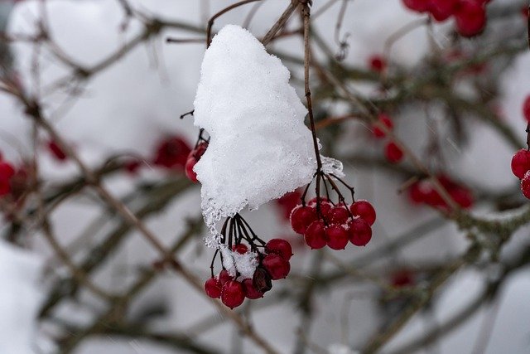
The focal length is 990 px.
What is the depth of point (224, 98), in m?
0.35
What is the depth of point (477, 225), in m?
0.50
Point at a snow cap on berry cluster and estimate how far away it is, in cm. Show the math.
Pixel: (248, 128)
Edge pixels: (242, 28), (253, 207)
Apparent size = √((253 − 242)² + (207 − 28)²) = 179 px
Actual size ≈ 6.3 cm
Distance = focal length × actual size ÷ apparent size = 990 × 6.3 ÷ 179 = 34.8 cm
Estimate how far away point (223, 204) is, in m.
0.34
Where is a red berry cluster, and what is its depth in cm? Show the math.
Pixel: (262, 272)
Edge pixels: (223, 303), (272, 239)
Apparent size = √((272 − 223)² + (303 − 239)²) = 81 px
Actual size ≈ 2.9 cm
Distance = focal length × actual size ÷ apparent size = 990 × 2.9 ÷ 81 = 35.4 cm
